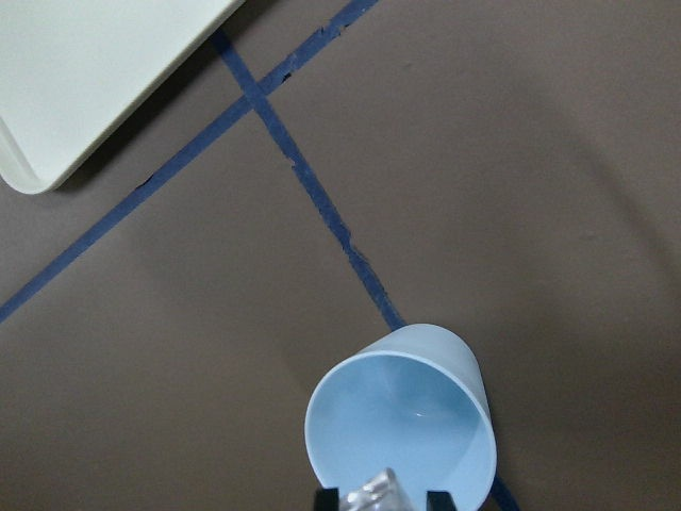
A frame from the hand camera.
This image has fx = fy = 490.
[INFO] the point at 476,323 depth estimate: 25.8 cm
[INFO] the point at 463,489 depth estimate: 19.8 cm
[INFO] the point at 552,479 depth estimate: 25.5 cm
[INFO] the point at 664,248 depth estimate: 22.7 cm
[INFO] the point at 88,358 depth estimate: 34.8 cm
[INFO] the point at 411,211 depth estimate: 26.2 cm
